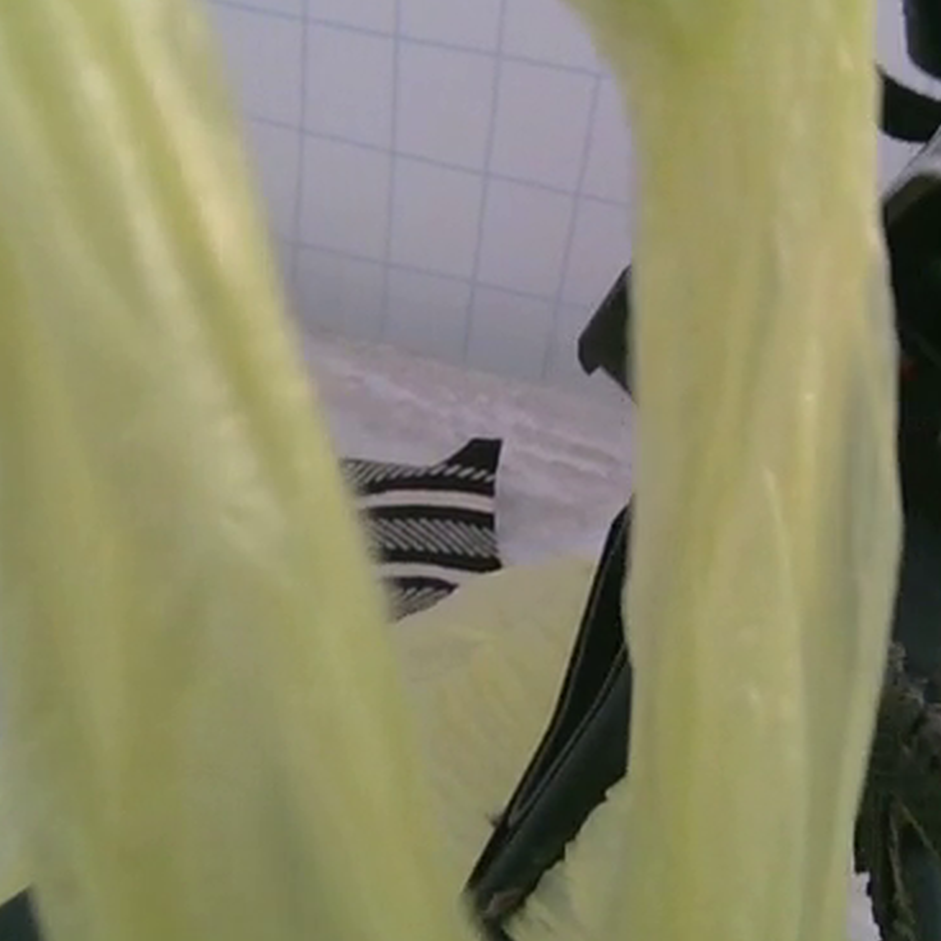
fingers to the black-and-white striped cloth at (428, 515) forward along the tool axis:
36 centimeters
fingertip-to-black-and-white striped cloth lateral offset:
left by 9 centimeters
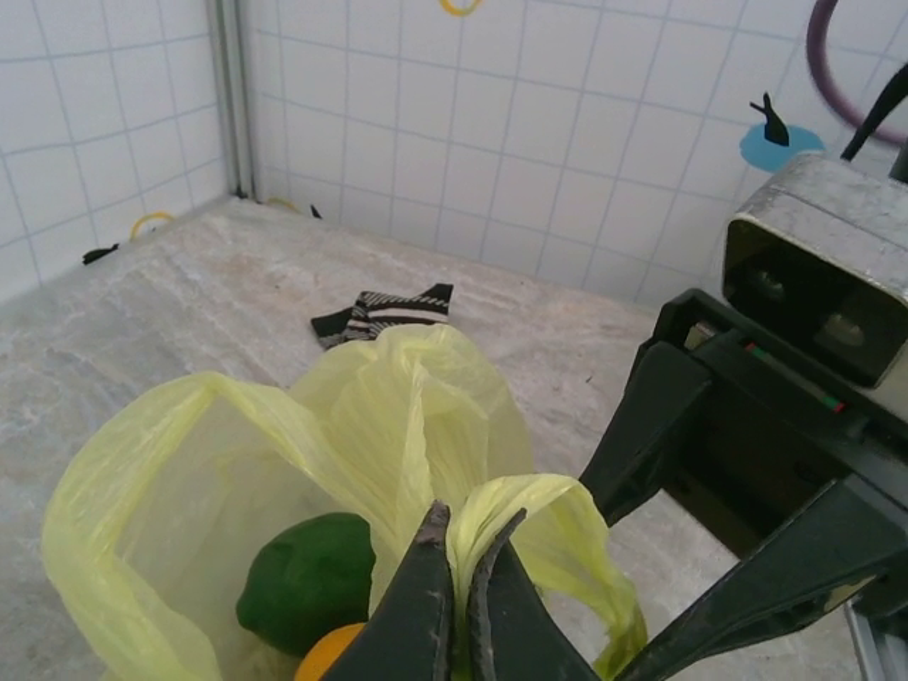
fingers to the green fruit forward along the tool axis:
12 centimeters
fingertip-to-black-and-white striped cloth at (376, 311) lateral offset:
left by 8 centimeters
